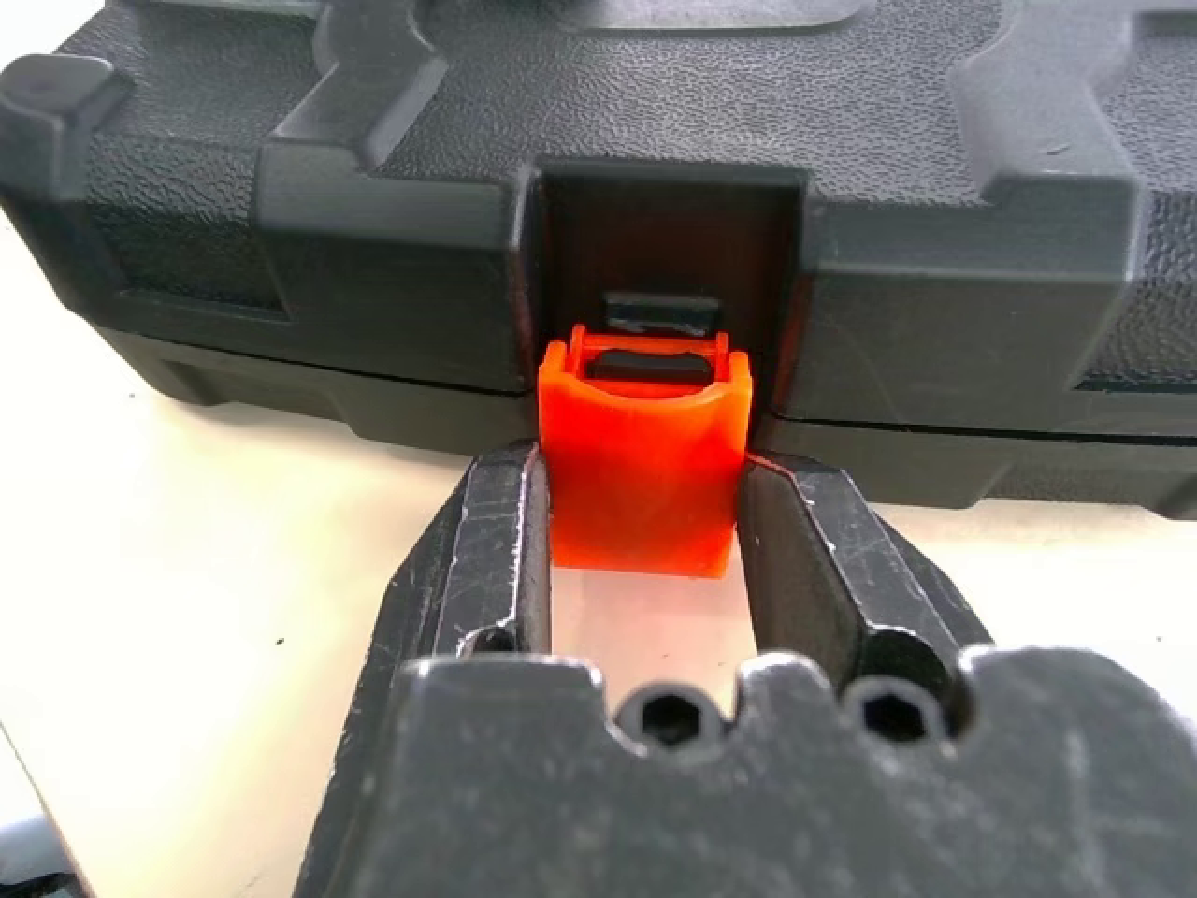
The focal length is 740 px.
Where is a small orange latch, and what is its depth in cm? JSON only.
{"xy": [642, 448], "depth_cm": 10.1}
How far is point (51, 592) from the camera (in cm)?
13.3
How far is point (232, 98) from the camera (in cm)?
11.8
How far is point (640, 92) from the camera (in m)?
0.11
